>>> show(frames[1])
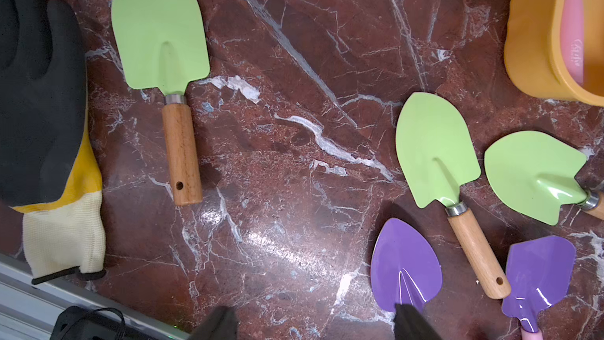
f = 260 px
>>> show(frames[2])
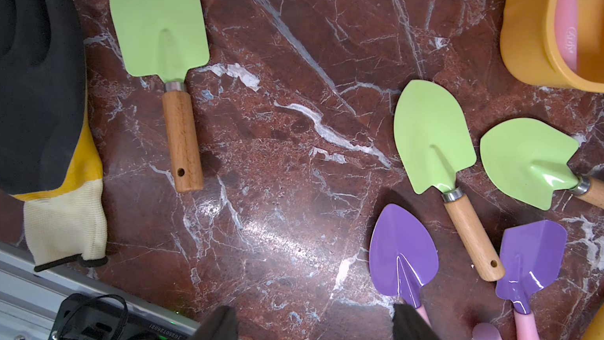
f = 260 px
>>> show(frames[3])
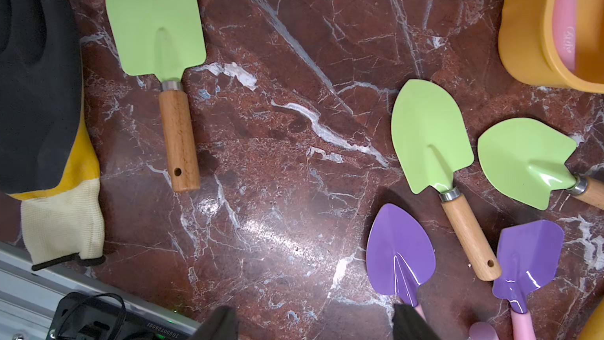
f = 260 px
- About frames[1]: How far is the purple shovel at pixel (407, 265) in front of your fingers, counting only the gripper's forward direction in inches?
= 5
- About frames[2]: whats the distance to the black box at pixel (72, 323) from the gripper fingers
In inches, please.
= 12
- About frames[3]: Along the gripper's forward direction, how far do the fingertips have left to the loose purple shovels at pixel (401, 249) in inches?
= 6
